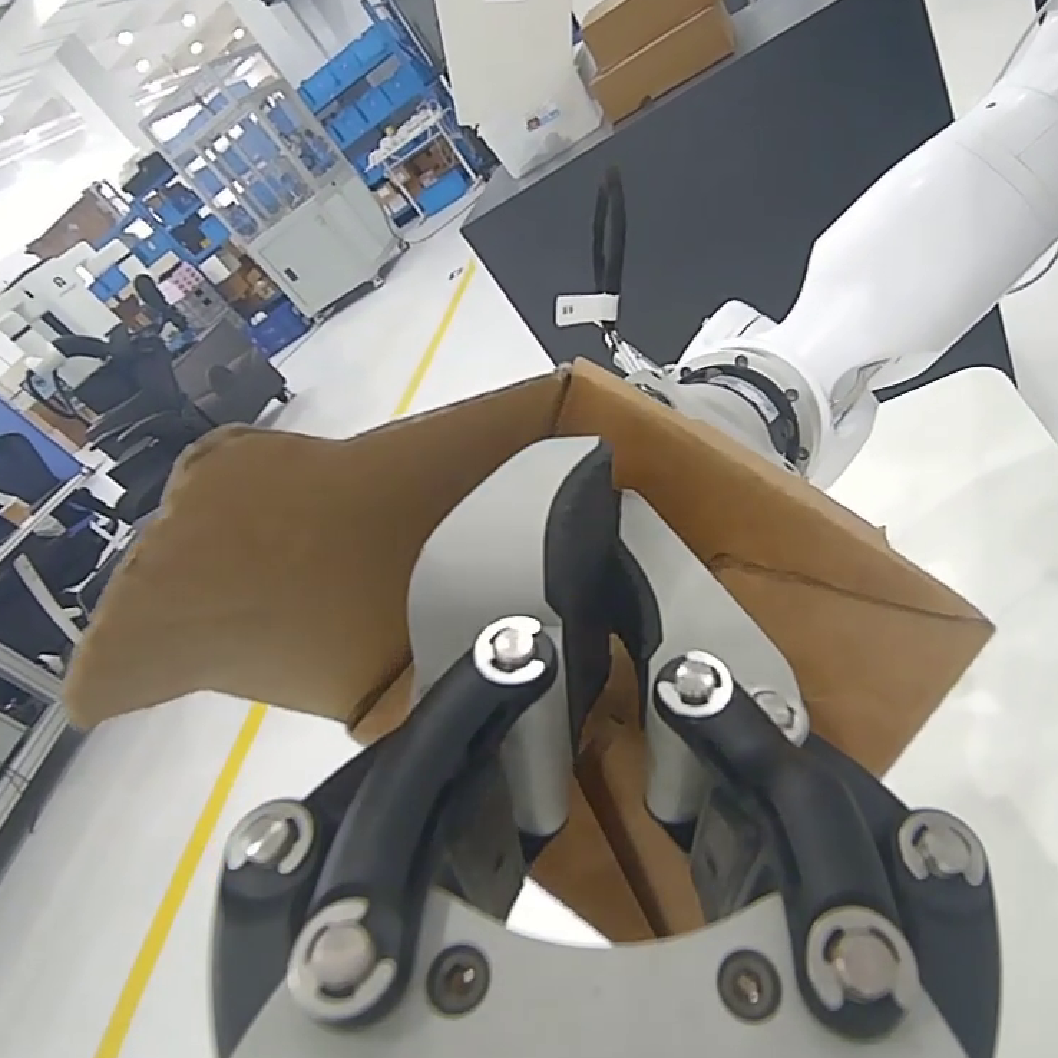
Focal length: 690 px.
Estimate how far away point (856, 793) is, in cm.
7.9
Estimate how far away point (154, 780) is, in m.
2.168
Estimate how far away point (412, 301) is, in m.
4.807
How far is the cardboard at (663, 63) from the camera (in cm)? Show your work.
Physical span: about 21.9 cm
Opposite edges: (599, 104), (732, 22)
Span in pixels = sqrt((732 - 599)^2 + (104 - 22)^2) = 156 px
Distance = focal length * physical span / span in pixels = 690 * 21.9 / 156 = 96.9 cm
